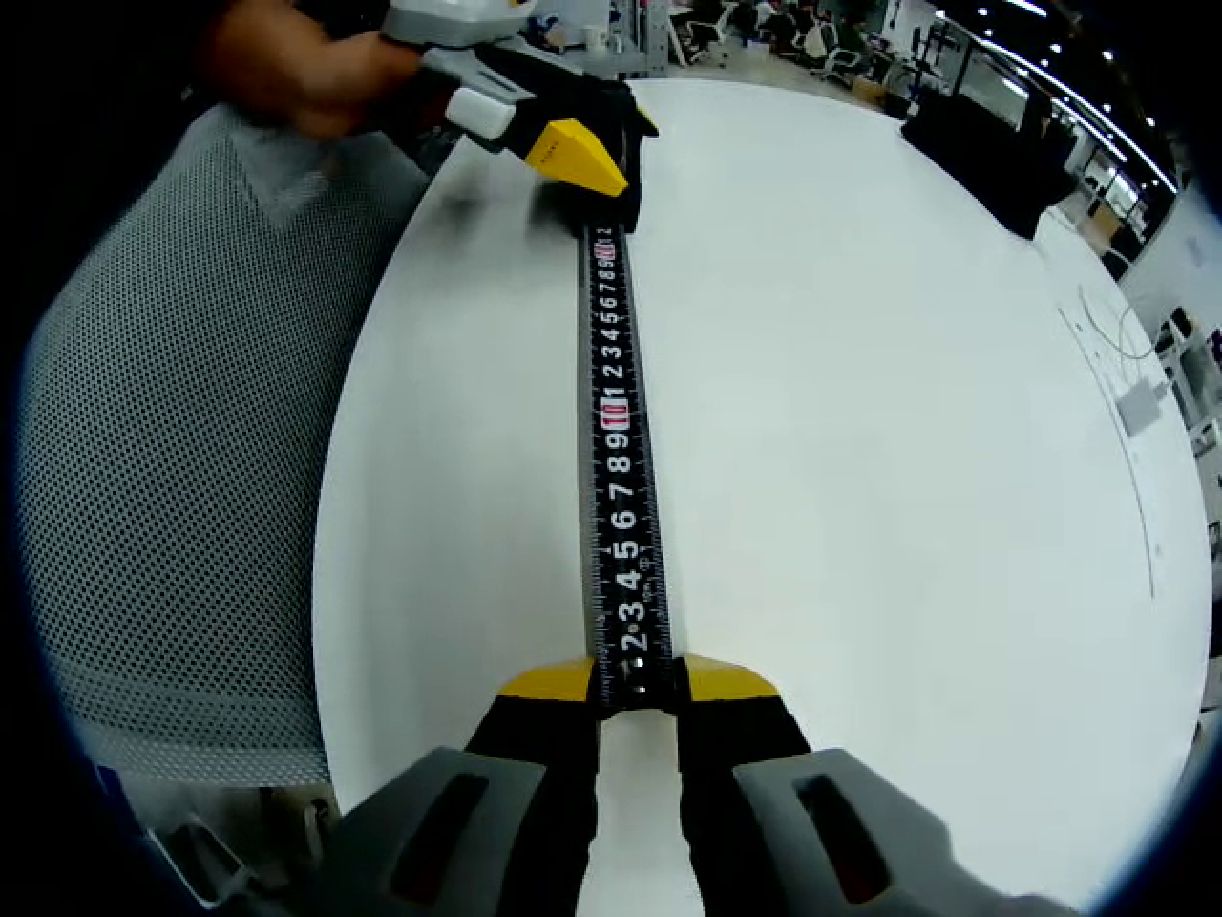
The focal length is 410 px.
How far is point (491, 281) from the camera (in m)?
0.19
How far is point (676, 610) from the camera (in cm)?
13.0
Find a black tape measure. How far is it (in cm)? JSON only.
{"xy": [625, 574], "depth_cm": 12.4}
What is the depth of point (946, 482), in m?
0.14
